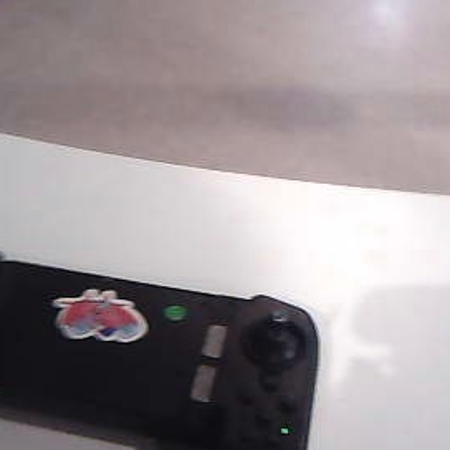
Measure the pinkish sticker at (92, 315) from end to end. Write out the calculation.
Physical span ≈ 4.5 cm
Edge pixels: (57, 315), (143, 315)
Span in the image = 143 − 57 = 86 px
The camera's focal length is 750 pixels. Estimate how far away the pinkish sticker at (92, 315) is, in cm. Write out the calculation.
Depth = focal length × physical span ÷ span in the image = 750 × 4.5 ÷ 86 = 39.2 cm
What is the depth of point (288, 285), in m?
0.44
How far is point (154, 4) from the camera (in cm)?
236.6
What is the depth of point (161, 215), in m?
0.49
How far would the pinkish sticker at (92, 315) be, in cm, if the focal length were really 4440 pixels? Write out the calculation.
Depth = focal length × physical span ÷ span in the image = 4440 × 4.5 ÷ 86 = 232.3 cm
